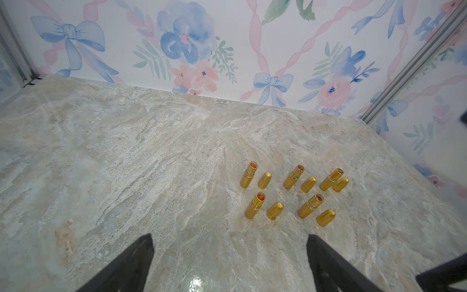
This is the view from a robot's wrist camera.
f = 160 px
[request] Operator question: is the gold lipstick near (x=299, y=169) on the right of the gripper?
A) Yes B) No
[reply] A
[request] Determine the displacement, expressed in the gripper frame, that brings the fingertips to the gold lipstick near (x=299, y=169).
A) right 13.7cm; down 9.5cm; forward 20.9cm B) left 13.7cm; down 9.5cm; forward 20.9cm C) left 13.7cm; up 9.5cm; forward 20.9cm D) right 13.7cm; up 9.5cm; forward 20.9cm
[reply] A
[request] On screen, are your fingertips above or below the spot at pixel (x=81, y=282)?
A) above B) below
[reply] A
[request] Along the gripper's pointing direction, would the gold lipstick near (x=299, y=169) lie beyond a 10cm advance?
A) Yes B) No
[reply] A
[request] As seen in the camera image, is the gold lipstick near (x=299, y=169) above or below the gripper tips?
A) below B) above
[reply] B
